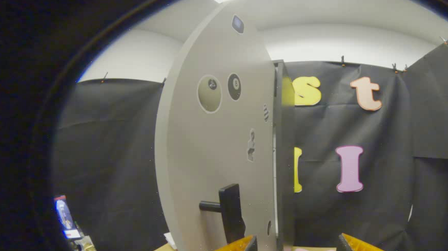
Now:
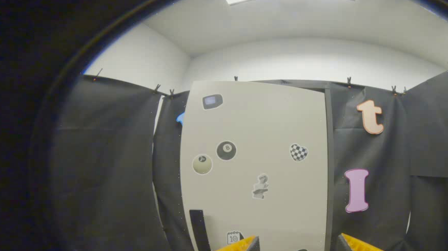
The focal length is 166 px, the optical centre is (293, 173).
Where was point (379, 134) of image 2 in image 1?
[376, 110]
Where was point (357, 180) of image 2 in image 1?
[350, 158]
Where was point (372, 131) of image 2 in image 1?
[368, 107]
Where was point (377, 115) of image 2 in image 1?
[373, 91]
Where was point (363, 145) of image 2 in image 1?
[358, 122]
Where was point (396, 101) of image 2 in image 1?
[398, 79]
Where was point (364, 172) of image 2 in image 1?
[358, 149]
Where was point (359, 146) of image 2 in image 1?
[353, 122]
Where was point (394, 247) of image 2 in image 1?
[394, 237]
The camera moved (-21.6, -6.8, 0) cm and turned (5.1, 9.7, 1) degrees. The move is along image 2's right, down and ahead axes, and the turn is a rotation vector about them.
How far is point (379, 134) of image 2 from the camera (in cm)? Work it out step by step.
In image 1: (376, 110)
Lens distortion: too large to triangulate
Estimated depth ≈ 94.8 cm
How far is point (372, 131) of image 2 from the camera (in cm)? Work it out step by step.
In image 1: (368, 107)
Lens distortion: too large to triangulate
Estimated depth ≈ 94.4 cm
